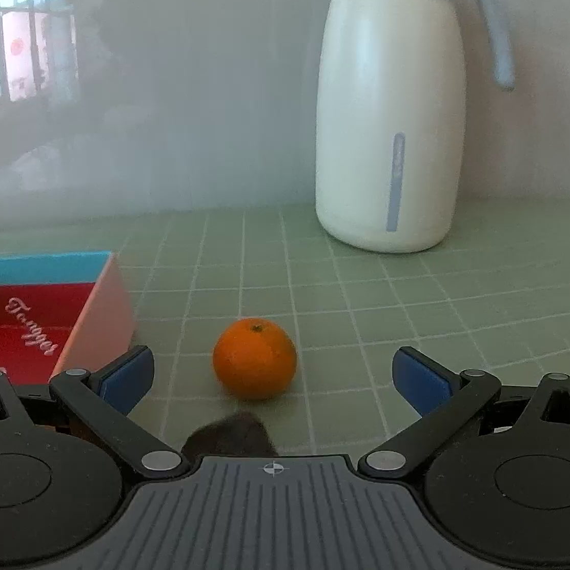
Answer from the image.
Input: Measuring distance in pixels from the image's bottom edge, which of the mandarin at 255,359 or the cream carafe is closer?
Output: the mandarin
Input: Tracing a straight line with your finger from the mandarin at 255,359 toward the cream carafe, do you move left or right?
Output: right
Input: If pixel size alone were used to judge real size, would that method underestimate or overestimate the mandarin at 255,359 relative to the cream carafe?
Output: overestimate
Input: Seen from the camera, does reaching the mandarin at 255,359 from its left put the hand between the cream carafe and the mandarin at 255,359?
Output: no
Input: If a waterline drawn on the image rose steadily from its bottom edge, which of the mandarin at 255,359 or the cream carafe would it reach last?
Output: the cream carafe
